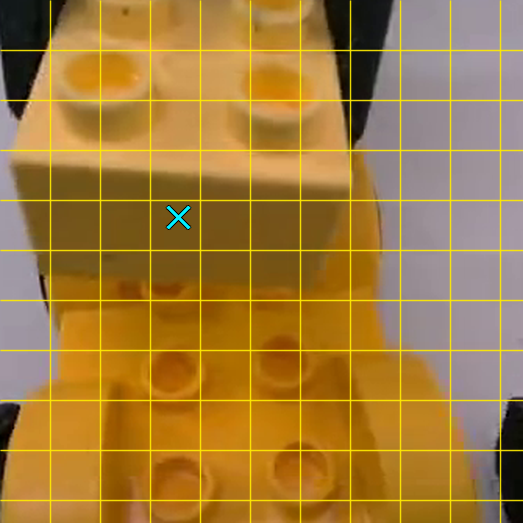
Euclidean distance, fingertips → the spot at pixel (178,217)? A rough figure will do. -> Around 5 centimeters
